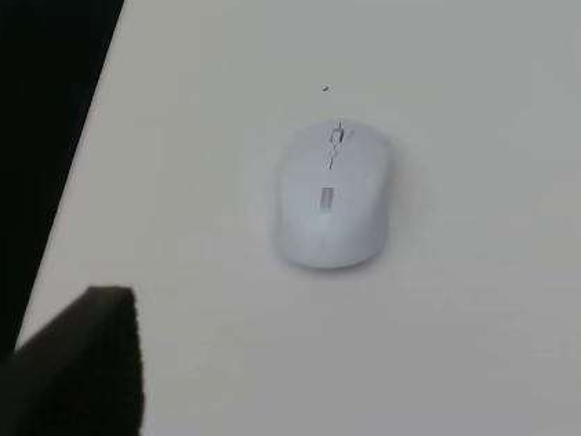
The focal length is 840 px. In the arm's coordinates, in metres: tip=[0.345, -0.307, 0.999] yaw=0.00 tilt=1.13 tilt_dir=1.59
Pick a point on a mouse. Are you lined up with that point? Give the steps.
Mouse: at (330, 195)
Where the gripper would land if it went straight down: below the picture
Error right in the picture ≈ -0.016 m
Error up in the picture ≈ 0.194 m
Picture right, in the arm's axes = (cos(yaw), sin(yaw)) = (cos(0.00), sin(0.00)) = (1.000, 0.000)
Picture up, in the arm's axes = (-sin(yaw), cos(yaw)) = (0.000, 1.000)
Move = error right × picture right + error up × picture up = -0.016 × (1.000, 0.000) + 0.194 × (0.000, 1.000) = (-0.016, 0.194) m
New position = tip + move = (0.345, -0.307) + (-0.016, 0.194) = (0.329, -0.113) m
Length of the move = √((-0.016)² + 0.194²) = 0.195 m
Lined up (within 0.02 m)? 0.195 ≥ 0.02, so no
